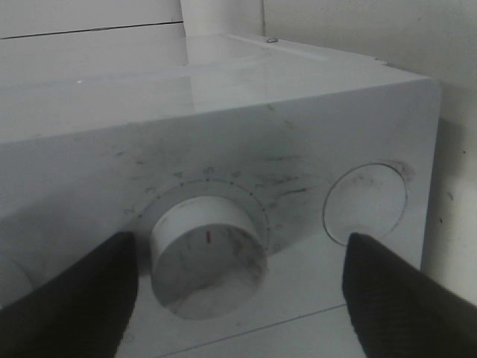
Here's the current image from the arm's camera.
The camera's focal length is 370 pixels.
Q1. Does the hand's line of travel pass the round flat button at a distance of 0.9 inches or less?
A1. no

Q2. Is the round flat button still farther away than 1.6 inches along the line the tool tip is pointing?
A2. no

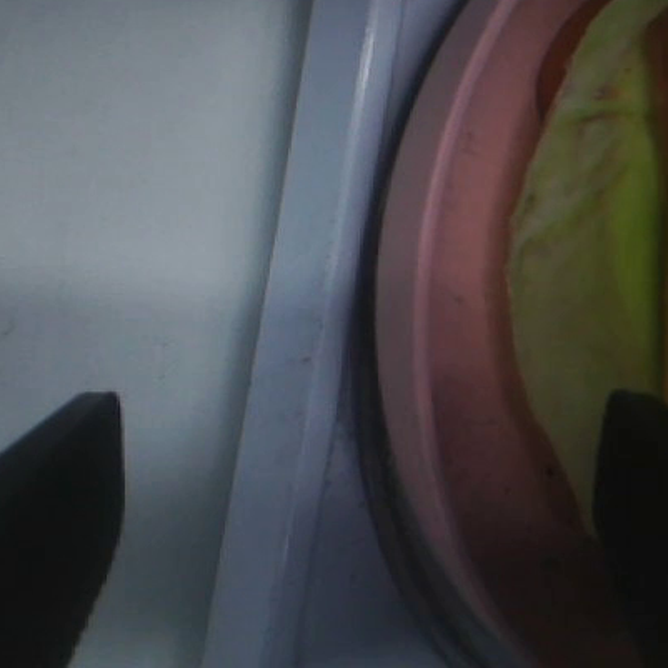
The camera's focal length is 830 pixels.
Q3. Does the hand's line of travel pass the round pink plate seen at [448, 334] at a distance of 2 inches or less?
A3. yes

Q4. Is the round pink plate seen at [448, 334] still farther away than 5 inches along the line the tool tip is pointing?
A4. no

